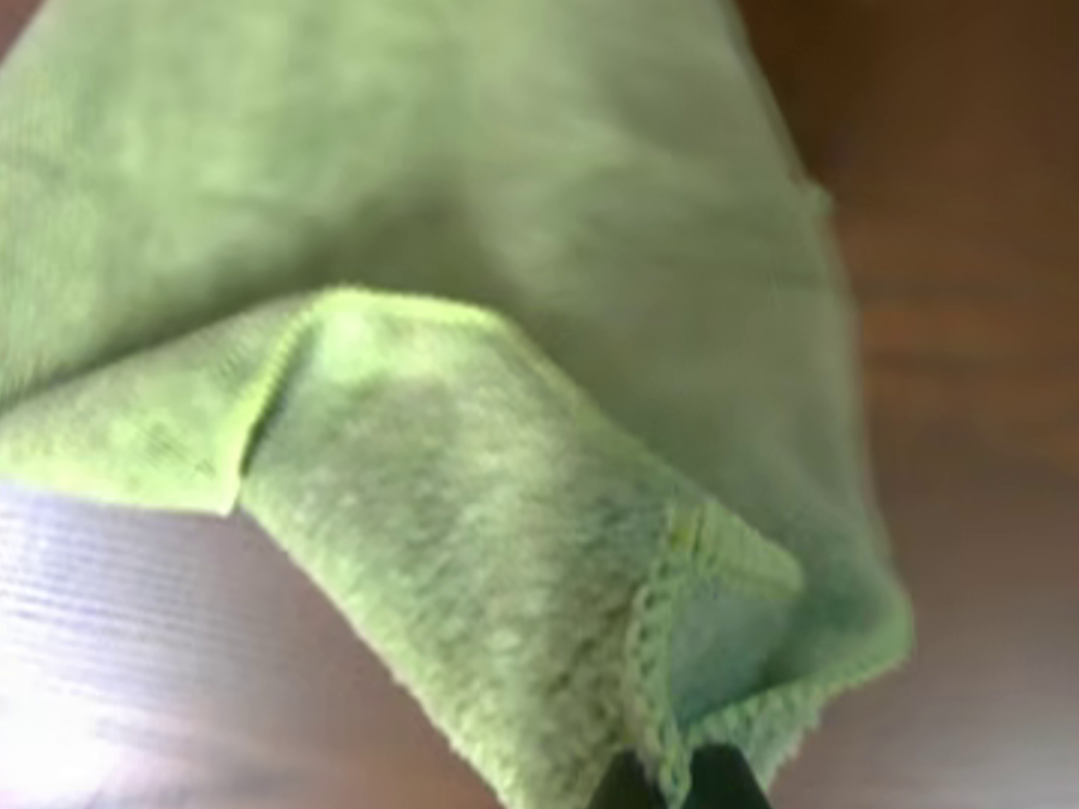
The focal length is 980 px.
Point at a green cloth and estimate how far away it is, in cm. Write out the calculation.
Position in the image: (367, 268)
Edge pixels: (41, 10), (892, 576)
Size in the image = sqrt((892 - 41)^2 + (576 - 10)^2) = 1022 px
Physical size: about 30.6 cm
Depth = focal length * physical size / size in the image = 980 * 30.6 / 1022 = 29.3 cm
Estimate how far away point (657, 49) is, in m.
0.281
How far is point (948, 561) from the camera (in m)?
0.362
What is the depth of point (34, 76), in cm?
24.5
